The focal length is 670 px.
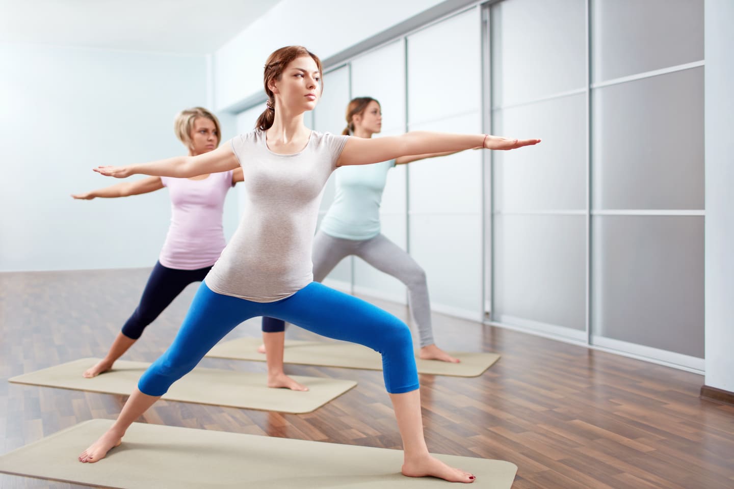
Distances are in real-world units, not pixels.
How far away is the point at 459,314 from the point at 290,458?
3.09 meters

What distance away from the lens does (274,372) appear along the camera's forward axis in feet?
9.77

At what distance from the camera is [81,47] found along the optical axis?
30.9 feet

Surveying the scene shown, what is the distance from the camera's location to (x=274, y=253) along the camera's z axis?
1.83 m

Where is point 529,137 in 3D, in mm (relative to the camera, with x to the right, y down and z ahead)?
(1050, -694, 4316)

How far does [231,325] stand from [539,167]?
9.50ft

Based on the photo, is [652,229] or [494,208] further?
[494,208]

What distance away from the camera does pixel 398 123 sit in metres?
5.71

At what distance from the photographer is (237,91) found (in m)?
9.20

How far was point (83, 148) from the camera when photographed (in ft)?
30.9

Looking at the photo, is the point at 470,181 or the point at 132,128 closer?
the point at 470,181

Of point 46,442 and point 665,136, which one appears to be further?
point 665,136

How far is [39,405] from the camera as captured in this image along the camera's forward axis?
8.93ft

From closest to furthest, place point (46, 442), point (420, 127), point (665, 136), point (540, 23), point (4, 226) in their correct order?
point (46, 442) → point (665, 136) → point (540, 23) → point (420, 127) → point (4, 226)

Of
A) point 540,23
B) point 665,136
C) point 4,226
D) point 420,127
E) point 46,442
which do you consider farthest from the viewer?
point 4,226

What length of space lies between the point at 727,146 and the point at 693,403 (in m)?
1.04

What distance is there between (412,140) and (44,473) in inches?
57.1

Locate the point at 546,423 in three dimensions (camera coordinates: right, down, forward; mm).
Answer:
(659, 657, 2453)

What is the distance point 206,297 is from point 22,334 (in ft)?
10.4

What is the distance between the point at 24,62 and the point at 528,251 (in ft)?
25.7

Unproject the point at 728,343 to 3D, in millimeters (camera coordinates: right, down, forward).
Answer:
(1480, 406, 2730)

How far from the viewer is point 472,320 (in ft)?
15.9

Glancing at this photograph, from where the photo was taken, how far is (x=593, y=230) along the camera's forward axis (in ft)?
12.6
